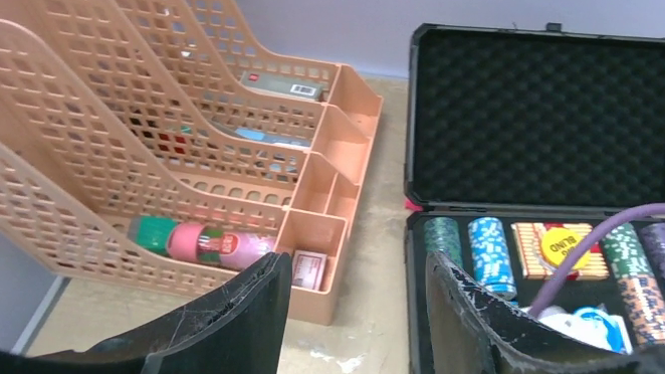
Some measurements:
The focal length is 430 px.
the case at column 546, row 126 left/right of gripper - right
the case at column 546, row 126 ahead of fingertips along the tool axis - 327 millimeters
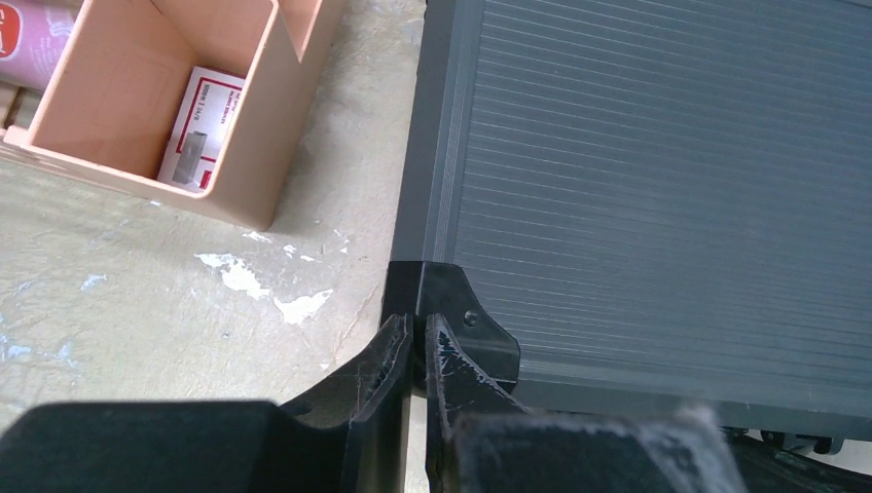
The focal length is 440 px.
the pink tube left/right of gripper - left
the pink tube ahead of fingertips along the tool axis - 123 millimeters
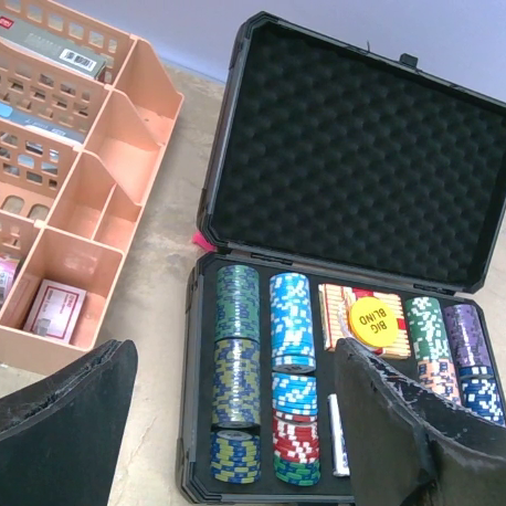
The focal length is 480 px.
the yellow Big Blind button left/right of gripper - right
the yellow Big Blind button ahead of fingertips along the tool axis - 179 millimeters
